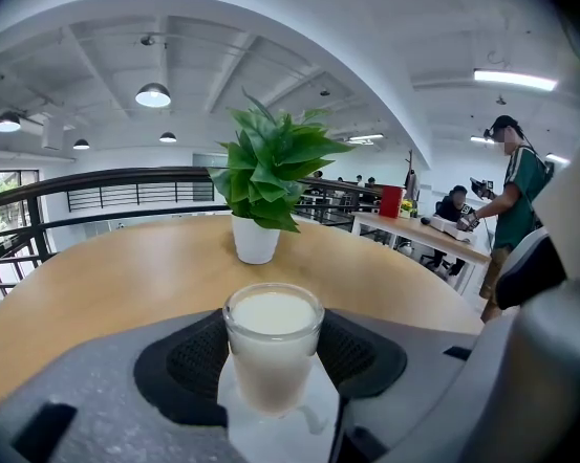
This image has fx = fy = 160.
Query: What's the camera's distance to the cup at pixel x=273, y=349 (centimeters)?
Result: The camera is 6.5 centimeters from the cup at pixel x=273, y=349.
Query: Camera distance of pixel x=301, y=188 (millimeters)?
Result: Around 349 millimeters.
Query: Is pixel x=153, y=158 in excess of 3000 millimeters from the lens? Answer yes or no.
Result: Yes.
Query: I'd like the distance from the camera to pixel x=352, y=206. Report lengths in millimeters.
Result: Roughly 1738 millimeters.
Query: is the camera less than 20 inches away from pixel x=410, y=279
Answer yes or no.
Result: Yes.
